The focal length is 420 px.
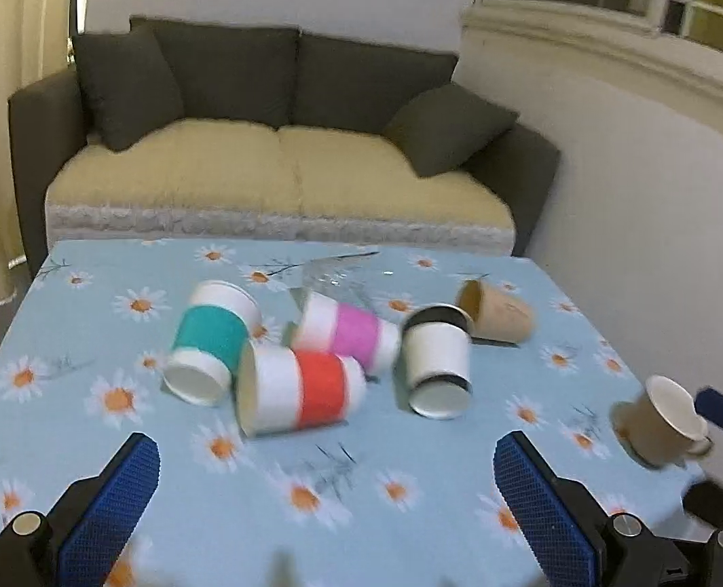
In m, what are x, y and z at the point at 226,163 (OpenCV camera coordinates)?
(-0.301, -0.299, 0.888)

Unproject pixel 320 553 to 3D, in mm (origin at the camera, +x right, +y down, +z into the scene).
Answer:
(-26, 178, 248)

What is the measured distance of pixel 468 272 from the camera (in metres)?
0.640

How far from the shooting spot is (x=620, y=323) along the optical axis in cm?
83.4

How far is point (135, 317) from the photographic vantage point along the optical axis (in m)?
0.396

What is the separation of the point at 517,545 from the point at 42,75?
168.7 cm

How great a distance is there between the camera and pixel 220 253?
0.528m

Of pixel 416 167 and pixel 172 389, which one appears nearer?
pixel 172 389

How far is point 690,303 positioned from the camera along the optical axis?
0.655 m

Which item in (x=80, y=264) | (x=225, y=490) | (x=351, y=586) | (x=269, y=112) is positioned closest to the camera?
(x=351, y=586)

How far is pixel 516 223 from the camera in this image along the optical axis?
42.61 inches

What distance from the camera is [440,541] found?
0.274m

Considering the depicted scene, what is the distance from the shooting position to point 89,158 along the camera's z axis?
75.9 centimetres

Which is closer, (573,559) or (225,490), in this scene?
(573,559)

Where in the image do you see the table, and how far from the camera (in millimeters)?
[260,516], 262 millimeters

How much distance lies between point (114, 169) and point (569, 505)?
942 mm

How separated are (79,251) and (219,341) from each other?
31.2cm

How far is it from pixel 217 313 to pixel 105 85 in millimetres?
803
